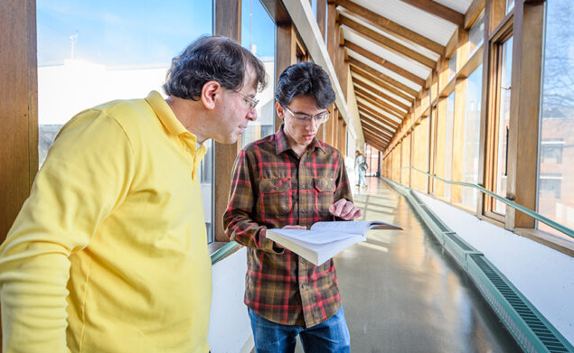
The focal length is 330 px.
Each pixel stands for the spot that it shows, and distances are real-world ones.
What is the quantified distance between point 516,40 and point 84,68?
4064mm

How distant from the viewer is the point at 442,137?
846cm

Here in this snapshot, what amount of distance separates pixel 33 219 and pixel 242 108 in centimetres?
61

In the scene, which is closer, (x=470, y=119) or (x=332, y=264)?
(x=332, y=264)

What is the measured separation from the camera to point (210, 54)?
2.94ft

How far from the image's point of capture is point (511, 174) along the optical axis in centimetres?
346

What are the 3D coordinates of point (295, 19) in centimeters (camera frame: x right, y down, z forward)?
(9, -165, 344)

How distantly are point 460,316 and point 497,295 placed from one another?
1.22 feet

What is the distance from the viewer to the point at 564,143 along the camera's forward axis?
297 cm

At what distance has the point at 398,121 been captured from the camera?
17936mm

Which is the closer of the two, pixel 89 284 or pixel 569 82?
pixel 89 284

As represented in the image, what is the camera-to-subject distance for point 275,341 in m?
1.27

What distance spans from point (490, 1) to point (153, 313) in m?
5.57

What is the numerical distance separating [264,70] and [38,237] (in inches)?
30.5

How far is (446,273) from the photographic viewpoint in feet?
13.0

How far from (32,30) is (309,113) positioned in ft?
3.02

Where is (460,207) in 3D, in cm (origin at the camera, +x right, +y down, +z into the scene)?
(314, 56, 593)

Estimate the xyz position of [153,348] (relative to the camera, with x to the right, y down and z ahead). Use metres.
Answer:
(-0.31, 0.40, 0.75)

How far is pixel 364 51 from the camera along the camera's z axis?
37.4 ft

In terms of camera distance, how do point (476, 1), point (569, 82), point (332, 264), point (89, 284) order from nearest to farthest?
point (89, 284), point (332, 264), point (569, 82), point (476, 1)

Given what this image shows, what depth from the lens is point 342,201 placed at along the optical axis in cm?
137

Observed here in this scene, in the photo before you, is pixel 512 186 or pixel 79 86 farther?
pixel 512 186

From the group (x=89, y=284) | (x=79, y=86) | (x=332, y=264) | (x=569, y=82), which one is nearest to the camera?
(x=89, y=284)
